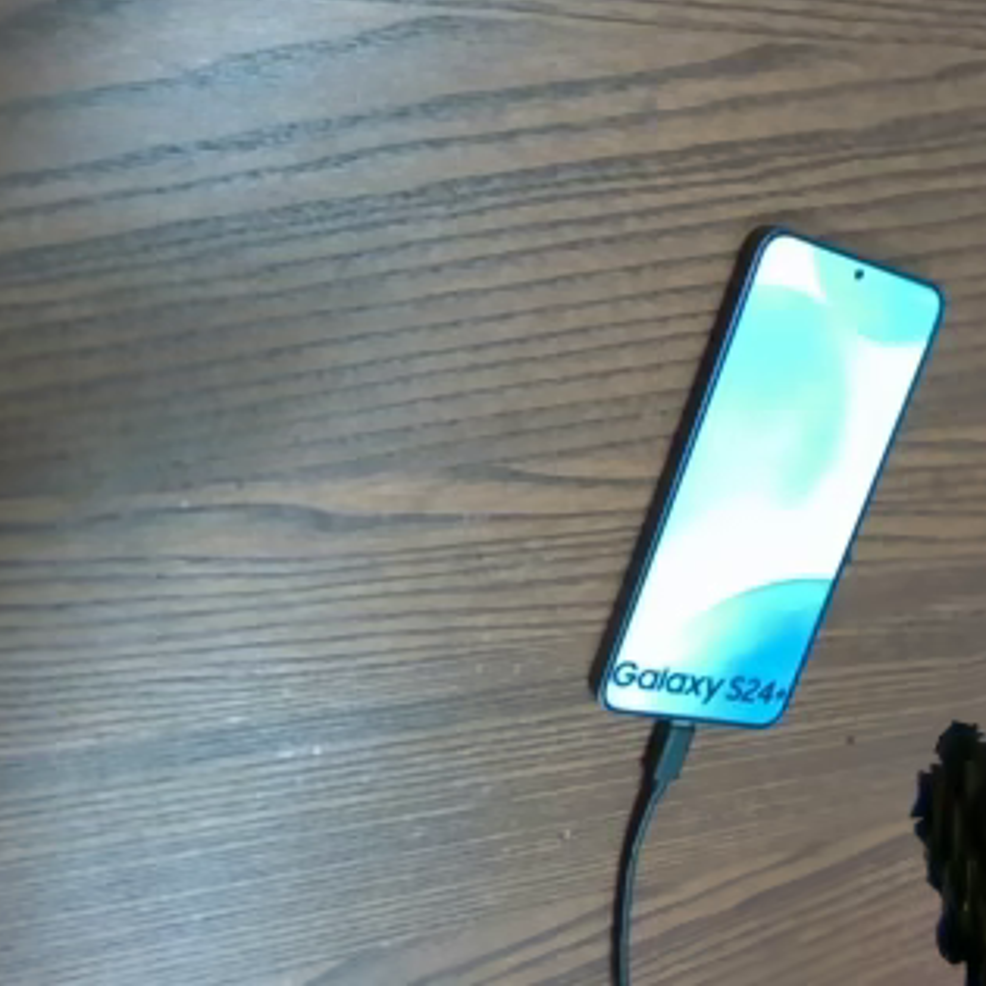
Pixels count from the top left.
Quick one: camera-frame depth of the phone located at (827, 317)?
30.8 cm
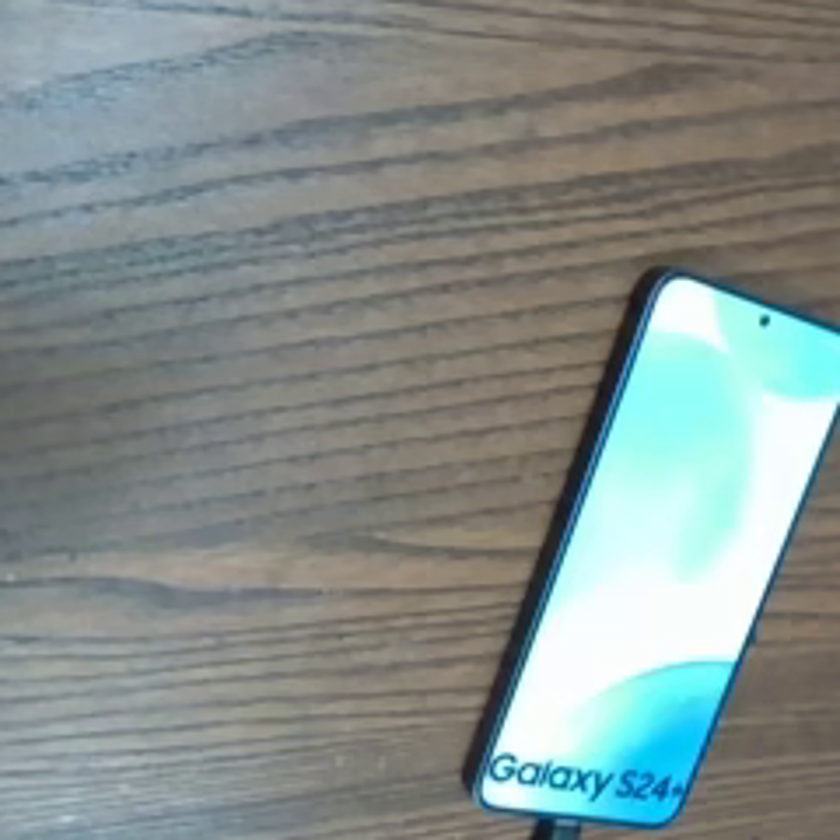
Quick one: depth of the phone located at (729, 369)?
30.8 cm
